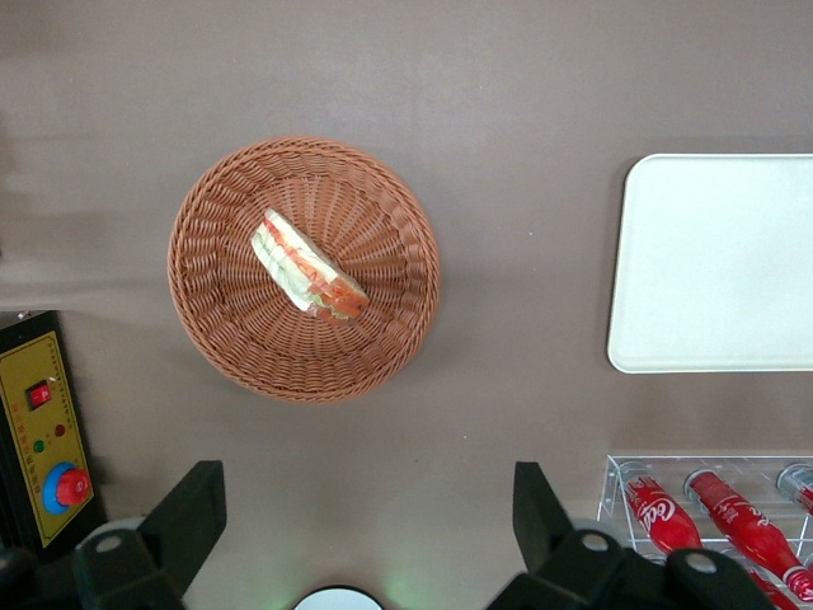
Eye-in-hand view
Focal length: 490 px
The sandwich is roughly 5.5 cm across.
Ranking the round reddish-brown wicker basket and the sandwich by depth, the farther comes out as the round reddish-brown wicker basket.
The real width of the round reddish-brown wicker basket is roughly 29.2 cm.
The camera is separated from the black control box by 56.1 cm.
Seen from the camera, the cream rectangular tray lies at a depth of 59.1 cm.
